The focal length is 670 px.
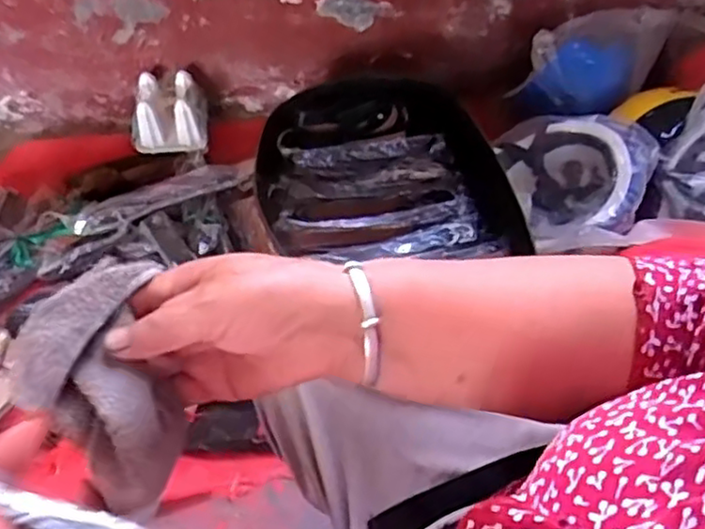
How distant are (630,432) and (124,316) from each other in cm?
23.5

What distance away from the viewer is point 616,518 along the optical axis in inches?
10.18

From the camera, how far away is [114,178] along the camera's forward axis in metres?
1.163

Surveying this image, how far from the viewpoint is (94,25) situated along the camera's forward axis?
46.60 inches

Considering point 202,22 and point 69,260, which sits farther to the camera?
point 202,22

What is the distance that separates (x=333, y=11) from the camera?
123.6 cm

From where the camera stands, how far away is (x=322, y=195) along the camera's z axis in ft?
3.454

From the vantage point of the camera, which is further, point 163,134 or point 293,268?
point 163,134

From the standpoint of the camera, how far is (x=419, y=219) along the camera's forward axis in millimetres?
1012

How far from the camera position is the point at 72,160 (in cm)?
130.5

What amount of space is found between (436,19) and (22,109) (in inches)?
32.54

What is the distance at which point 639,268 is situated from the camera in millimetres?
372

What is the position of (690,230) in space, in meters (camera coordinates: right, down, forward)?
(0.503, -0.050, 1.019)

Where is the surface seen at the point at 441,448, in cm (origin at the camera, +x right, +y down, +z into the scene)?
(6.3, 13.1, 48.3)

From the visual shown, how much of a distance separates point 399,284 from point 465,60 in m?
1.102

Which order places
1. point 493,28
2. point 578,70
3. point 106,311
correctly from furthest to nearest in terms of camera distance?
point 493,28 → point 578,70 → point 106,311

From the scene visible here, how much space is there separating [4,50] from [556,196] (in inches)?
39.78

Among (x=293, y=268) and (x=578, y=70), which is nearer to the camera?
(x=293, y=268)

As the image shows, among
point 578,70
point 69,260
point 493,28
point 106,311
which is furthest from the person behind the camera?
point 493,28

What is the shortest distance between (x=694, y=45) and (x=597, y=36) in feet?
0.567

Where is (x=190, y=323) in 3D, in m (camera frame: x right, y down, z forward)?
(-0.081, 0.029, 0.333)

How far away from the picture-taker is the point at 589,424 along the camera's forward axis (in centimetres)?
31.4

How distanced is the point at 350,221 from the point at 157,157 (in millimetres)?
460
